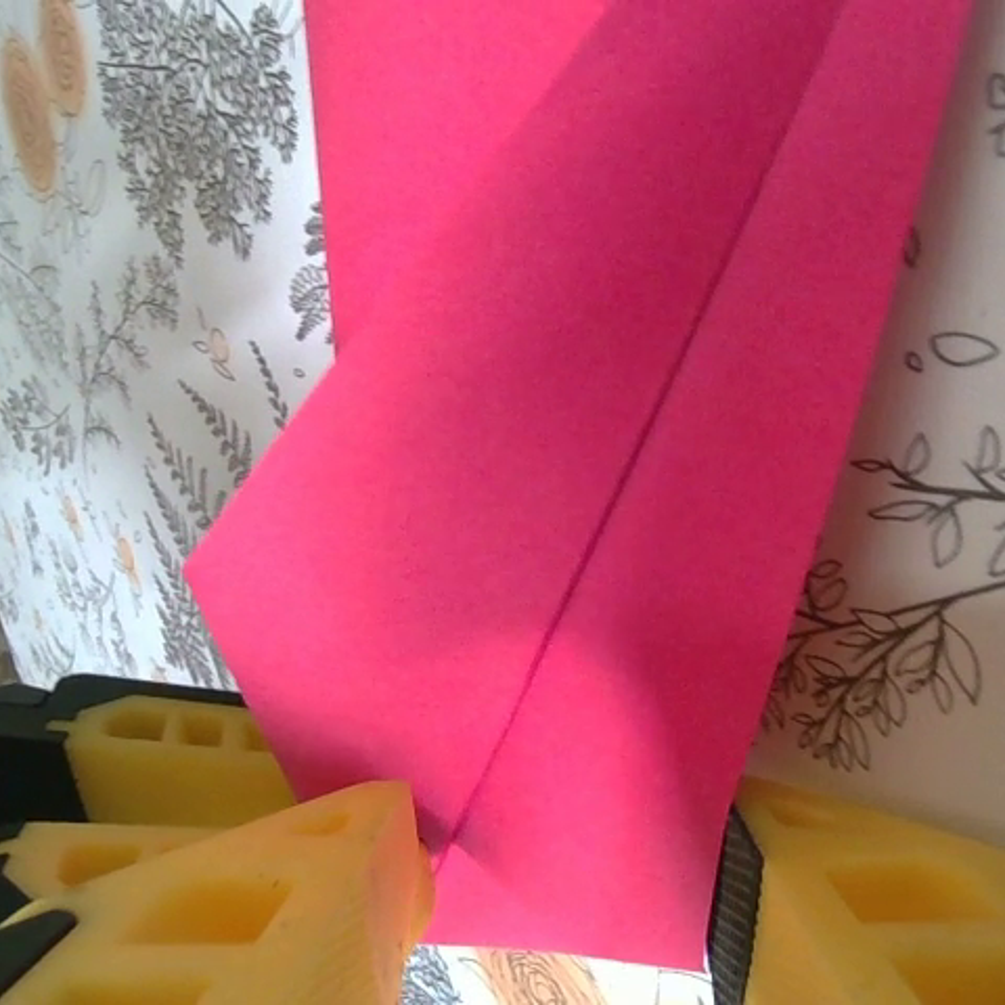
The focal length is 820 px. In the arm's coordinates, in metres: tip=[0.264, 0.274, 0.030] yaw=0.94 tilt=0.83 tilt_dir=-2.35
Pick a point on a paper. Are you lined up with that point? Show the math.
Paper: pixel (486, 574)
Spot straight below the gripper: (577, 802)
Error right in the picture ≈ -0.012 m
Error up in the picture ≈ 0.026 m
Picture right, in the arm's axes = (cos(yaw), sin(yaw)) = (cos(0.94), sin(0.94)) = (0.590, 0.808)
Picture up, in the arm's axes = (-sin(yaw), cos(yaw)) = (-0.808, 0.590)
Move = error right × picture right + error up × picture up = -0.012 × (0.590, 0.808) + 0.026 × (-0.808, 0.590) = (-0.028, 0.006) m
Target = tip + move = (0.264, 0.274) + (-0.028, 0.006) = (0.236, 0.280) m
Distance to move = √((-0.028)² + 0.006²) = 0.029 m
Lined up (within 0.02 m)? 0.029 ≥ 0.02, so no
